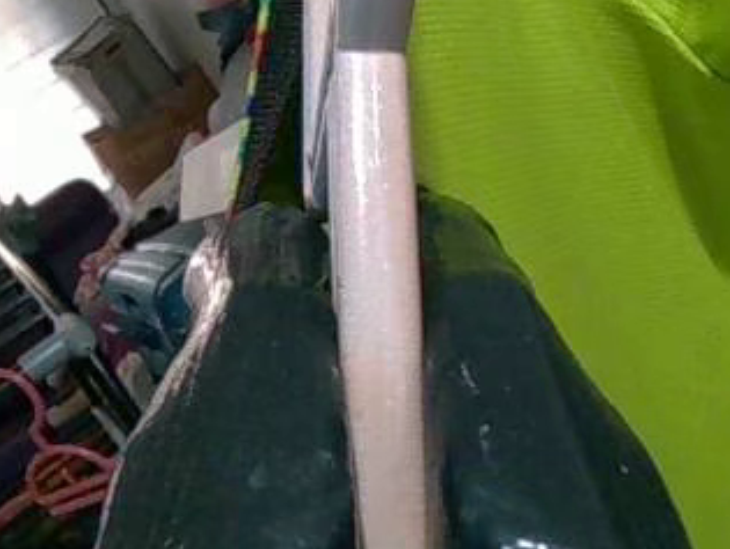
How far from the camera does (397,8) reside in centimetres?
6.9

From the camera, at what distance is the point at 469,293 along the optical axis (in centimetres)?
7.2

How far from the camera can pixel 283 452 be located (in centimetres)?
6.0

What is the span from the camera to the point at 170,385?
0.219 feet

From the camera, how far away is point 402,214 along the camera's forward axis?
2.77 inches

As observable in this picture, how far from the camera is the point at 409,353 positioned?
6.8 cm

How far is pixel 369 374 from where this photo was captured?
6.7cm
